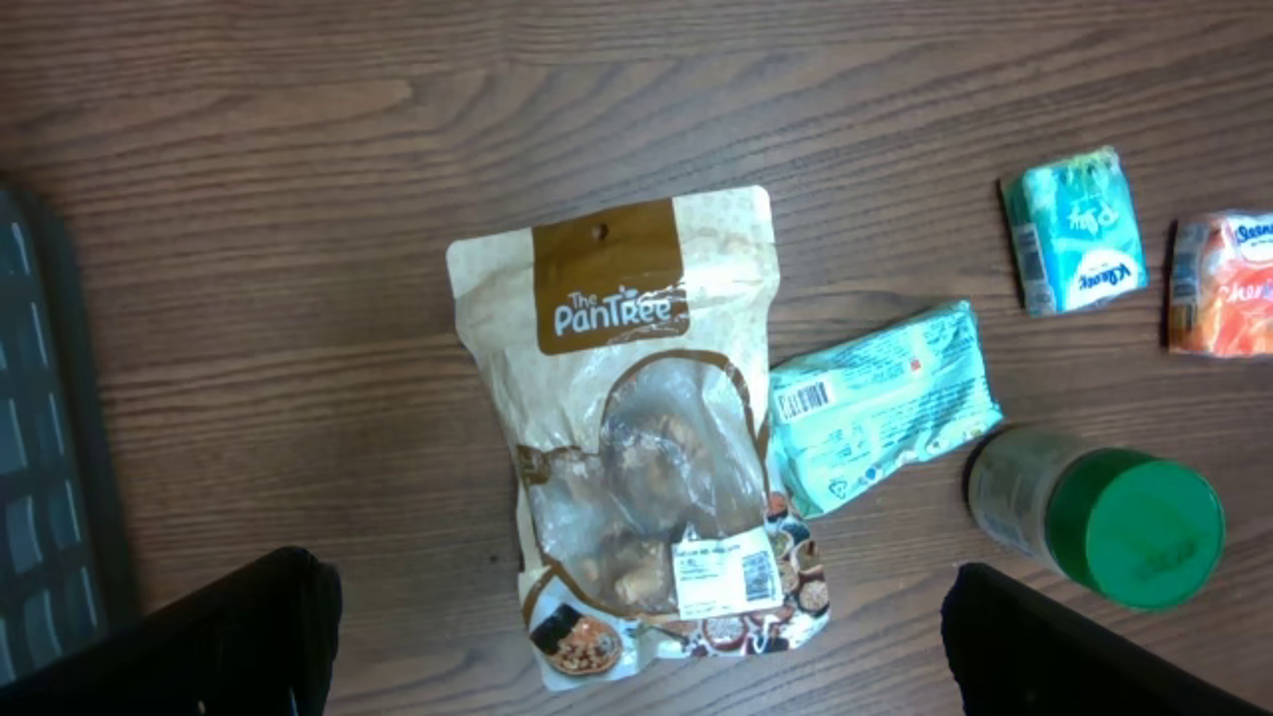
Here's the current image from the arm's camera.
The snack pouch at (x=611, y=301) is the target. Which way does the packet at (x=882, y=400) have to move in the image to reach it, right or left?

Left

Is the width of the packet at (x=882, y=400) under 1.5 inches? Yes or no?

No

